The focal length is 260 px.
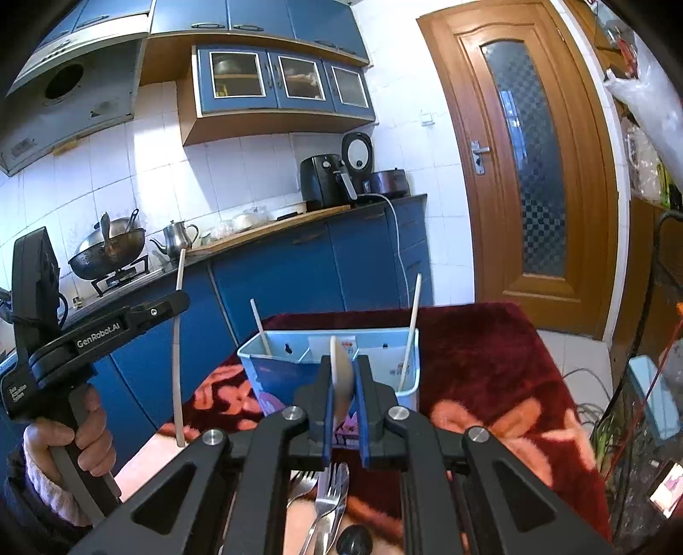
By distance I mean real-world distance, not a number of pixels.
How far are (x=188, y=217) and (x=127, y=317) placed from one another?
1129 millimetres

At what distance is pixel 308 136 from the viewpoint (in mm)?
1387

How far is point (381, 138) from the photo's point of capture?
4.664 ft

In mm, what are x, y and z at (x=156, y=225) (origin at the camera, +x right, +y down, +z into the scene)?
(-819, -312, 911)

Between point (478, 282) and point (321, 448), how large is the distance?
5.011ft

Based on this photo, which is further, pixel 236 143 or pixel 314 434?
pixel 236 143

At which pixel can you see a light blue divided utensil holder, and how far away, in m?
(278, 372), 0.245 m

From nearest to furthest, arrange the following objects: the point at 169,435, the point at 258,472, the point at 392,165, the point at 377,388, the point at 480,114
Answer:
the point at 258,472
the point at 377,388
the point at 169,435
the point at 480,114
the point at 392,165

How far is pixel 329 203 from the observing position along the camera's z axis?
46.93 inches

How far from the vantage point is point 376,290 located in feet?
4.007

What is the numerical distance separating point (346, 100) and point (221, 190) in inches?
33.49

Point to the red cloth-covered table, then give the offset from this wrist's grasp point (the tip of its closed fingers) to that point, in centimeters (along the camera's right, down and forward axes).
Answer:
(491,363), offset (20.9, 5.8, 18.8)

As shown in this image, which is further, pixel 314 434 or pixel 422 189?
pixel 422 189

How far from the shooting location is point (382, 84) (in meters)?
1.221

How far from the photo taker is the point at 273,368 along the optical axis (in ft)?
0.804

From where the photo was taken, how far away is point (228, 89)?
749mm

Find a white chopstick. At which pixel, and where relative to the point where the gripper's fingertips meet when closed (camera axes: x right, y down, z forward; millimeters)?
(260, 327), offset (-103, 2, 185)

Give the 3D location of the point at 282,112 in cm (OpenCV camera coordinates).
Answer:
(-27.0, -83.3, 95.4)

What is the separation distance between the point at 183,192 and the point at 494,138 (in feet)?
4.990

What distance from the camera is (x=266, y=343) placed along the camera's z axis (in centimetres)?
31.5

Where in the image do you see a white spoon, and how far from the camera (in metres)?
(340,376), 0.106 metres
